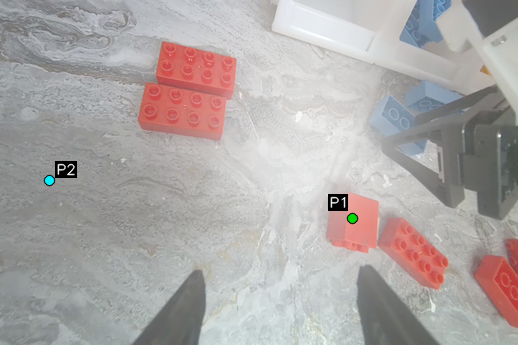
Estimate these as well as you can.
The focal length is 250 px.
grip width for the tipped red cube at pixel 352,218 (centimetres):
4.3
